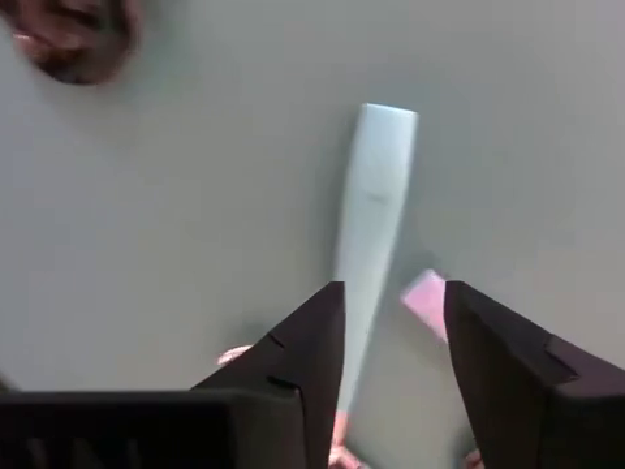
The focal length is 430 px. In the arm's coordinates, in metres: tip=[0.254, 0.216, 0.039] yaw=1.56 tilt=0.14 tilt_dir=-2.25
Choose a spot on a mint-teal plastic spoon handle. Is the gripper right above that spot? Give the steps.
Mint-teal plastic spoon handle: pixel (374, 196)
Spot straight below the gripper: (409, 258)
Error right in the picture ≈ -0.012 m
Error up in the picture ≈ 0.022 m
Picture right, in the arm's axes = (cos(yaw), sin(yaw)) = (cos(1.56), sin(1.56)) = (0.011, 1.000)
Picture up, in the arm's axes = (-sin(yaw), cos(yaw)) = (-1.000, 0.011)
Move = error right · picture right + error up · picture up = -0.012 · (0.011, 1.000) + 0.022 · (-1.000, 0.011) = (-0.022, -0.012) m
Target = tip + move = (0.254, 0.216) + (-0.022, -0.012) = (0.232, 0.204) m
Length of the move = √((-0.022)² + (-0.012)²) = 0.025 m
Lined up (within 0.02 m)? 0.025 ≥ 0.02, so no
